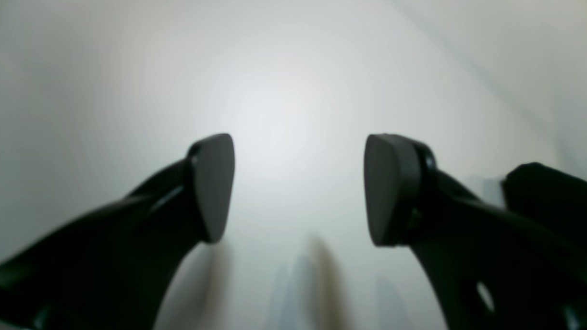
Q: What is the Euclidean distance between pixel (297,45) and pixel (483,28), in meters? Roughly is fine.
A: approx. 0.20m
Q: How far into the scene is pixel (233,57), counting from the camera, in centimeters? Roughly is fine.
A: approx. 22cm
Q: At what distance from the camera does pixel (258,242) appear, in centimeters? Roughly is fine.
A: approx. 18cm
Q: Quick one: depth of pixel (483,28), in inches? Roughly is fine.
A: approx. 10in
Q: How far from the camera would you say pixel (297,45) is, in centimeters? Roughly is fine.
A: approx. 23cm
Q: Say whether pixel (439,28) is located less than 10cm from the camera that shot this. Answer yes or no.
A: no
